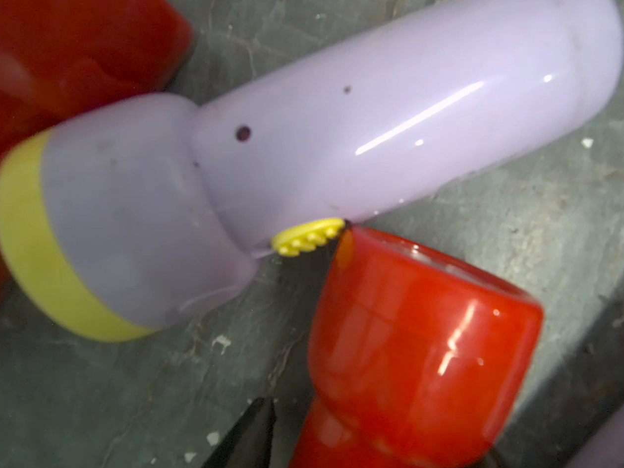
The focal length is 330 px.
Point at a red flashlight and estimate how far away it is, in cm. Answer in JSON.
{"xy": [425, 332], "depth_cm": 5.7}
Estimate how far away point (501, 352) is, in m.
0.058
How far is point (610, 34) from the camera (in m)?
0.067
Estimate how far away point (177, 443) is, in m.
0.101
